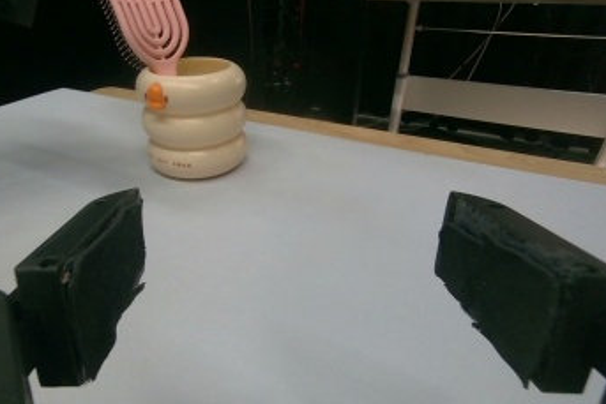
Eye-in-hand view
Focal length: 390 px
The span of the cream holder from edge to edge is 9.3 centimeters.
